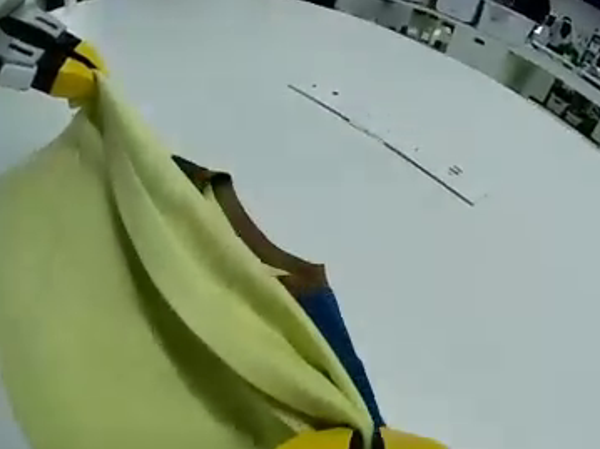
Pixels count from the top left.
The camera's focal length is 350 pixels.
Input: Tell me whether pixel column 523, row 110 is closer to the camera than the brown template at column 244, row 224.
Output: No.
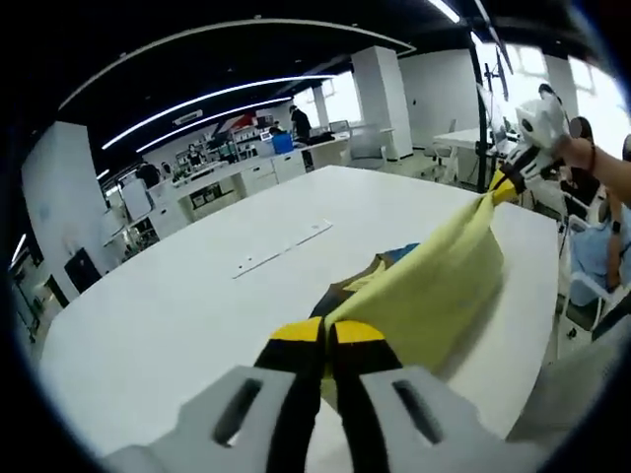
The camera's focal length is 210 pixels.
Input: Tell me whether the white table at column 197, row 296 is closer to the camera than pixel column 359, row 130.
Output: Yes.
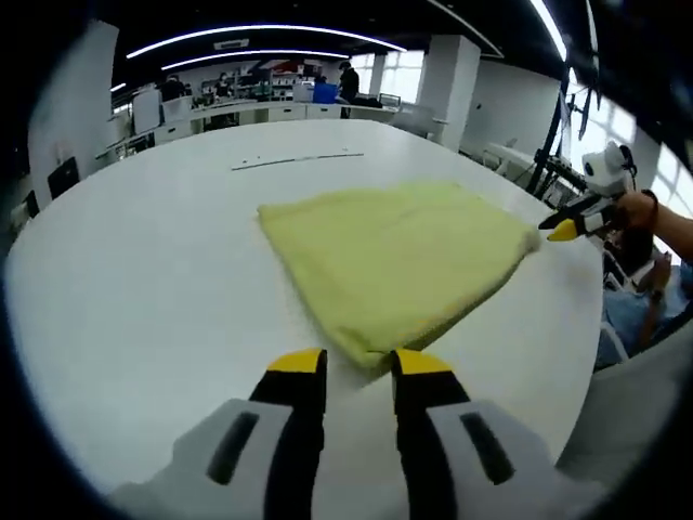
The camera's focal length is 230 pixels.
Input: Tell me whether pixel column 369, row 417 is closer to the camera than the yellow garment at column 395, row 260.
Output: Yes.
